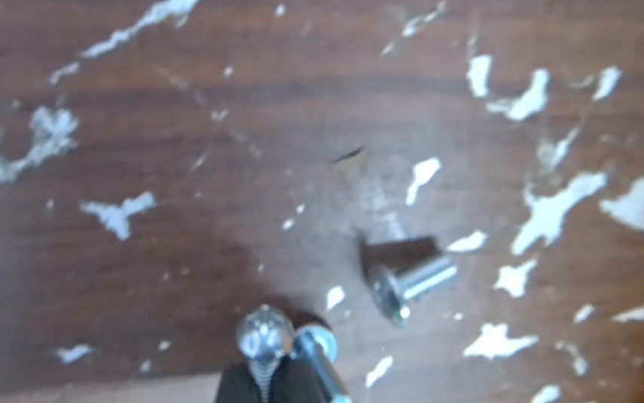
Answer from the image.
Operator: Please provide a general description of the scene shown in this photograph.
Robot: The photograph shows a worn surface with a wood-grain finish, marked by many irregular pale patches. A few small metal fasteners are visible in the lower part of the view, at least one of them with a threaded shaft. The image is somewhat blurred.
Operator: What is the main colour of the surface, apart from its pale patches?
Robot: Brown
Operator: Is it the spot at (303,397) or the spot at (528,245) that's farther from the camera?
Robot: That's the spot at (528,245).
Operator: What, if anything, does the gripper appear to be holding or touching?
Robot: No gripper fingers can be clearly made out, so it cannot be determined whether anything is being held or touched.
